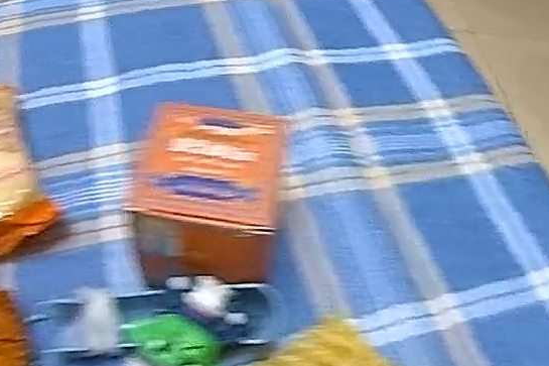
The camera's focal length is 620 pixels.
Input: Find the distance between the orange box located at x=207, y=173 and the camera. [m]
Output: 0.184 meters
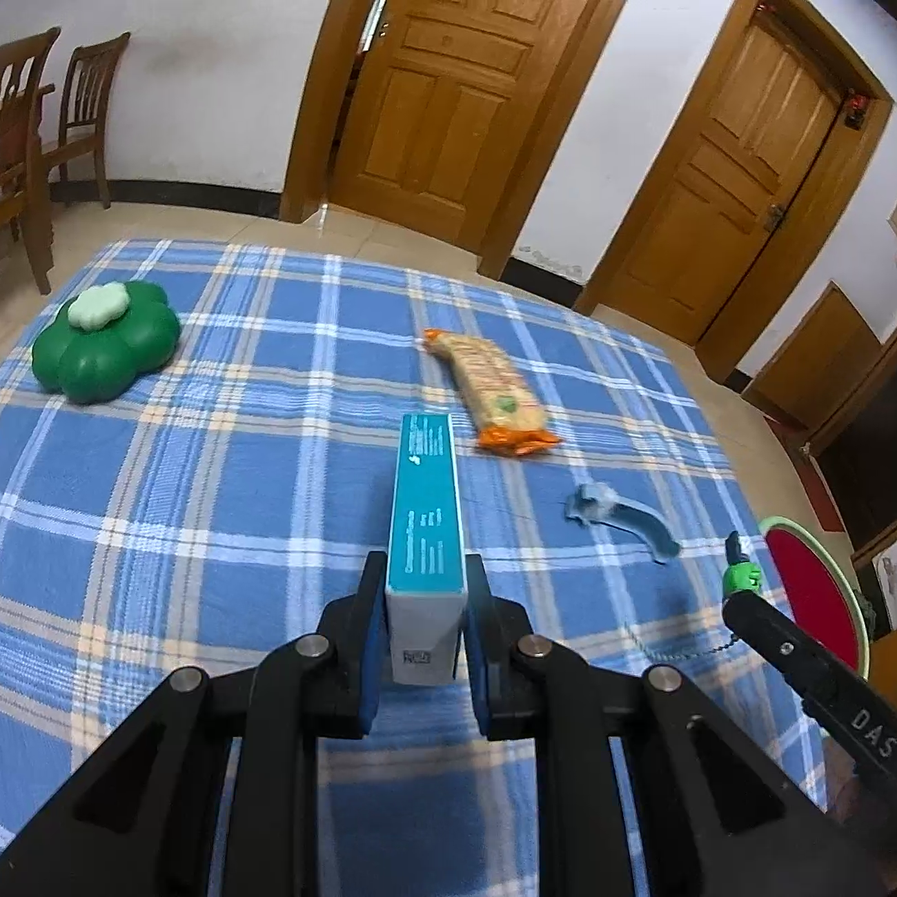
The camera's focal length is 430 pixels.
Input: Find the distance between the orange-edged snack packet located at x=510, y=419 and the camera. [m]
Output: 0.221 meters
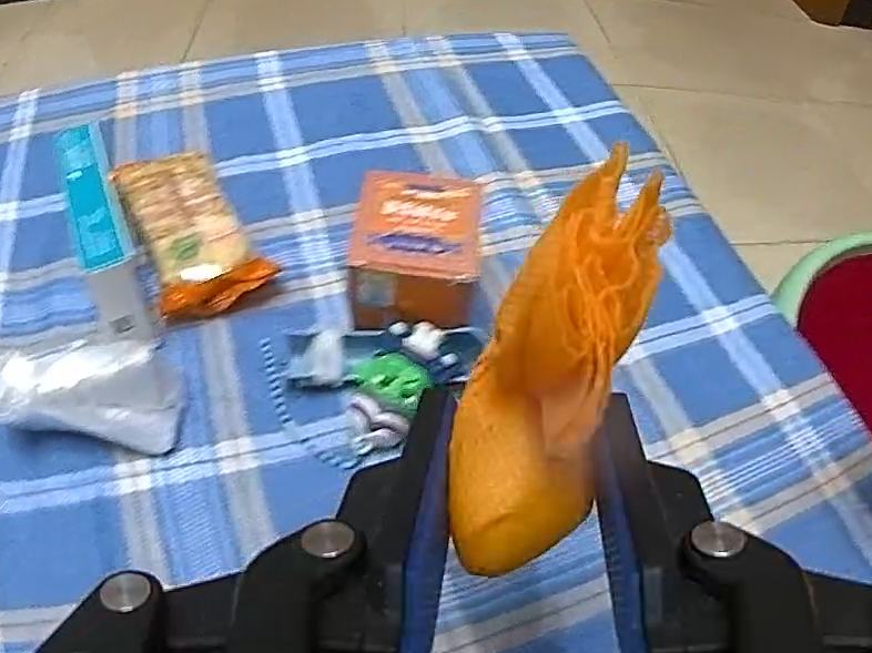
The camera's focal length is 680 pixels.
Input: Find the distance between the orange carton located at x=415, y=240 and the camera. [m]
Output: 0.232 meters
